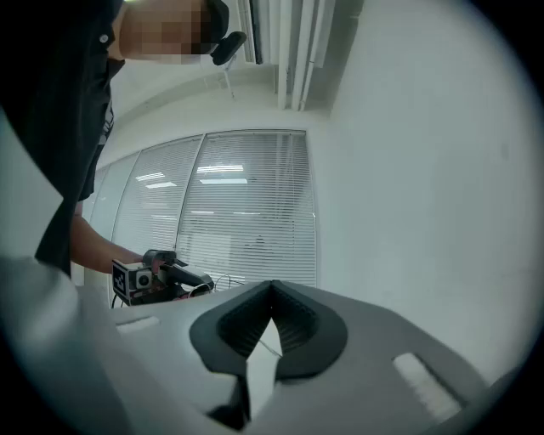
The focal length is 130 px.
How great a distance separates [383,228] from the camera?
0.496m

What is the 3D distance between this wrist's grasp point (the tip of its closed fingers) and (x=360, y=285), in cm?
75.8

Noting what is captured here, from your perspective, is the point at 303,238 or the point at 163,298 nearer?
the point at 163,298

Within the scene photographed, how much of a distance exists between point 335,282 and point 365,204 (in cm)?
49.8

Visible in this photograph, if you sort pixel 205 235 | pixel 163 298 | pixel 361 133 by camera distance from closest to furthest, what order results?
pixel 163 298
pixel 361 133
pixel 205 235

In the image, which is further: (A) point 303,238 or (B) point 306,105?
(B) point 306,105

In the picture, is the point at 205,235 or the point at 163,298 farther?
the point at 205,235

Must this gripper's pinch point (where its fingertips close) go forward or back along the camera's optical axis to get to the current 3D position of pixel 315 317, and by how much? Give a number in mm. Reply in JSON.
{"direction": "back", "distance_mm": 48}

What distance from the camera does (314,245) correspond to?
33.53 inches

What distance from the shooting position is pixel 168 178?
3.596 ft

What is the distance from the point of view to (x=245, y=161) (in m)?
1.070

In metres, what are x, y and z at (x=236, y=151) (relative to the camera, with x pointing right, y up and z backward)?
(-0.320, 0.599, -1.106)

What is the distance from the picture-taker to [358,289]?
23.01 inches

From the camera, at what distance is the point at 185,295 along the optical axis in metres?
0.192

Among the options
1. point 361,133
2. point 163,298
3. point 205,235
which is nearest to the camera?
point 163,298

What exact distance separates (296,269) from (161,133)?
7.483 feet

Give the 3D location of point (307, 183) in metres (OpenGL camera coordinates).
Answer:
(0.284, 0.260, -0.979)

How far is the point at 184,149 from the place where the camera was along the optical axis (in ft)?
3.860

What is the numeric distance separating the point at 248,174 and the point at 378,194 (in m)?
0.911

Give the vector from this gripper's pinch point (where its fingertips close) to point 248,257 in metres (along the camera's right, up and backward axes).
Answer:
(-0.149, -0.230, -0.753)

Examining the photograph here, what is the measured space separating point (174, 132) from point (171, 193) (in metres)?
0.920

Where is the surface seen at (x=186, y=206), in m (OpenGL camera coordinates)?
(-0.726, 0.086, -0.992)

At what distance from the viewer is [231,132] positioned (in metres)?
1.152

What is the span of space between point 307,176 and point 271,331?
3.504ft

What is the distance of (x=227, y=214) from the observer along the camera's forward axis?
948 millimetres

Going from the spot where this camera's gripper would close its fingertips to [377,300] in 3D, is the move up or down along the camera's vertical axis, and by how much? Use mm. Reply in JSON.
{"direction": "down", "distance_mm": 342}

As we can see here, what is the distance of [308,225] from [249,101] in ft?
5.294
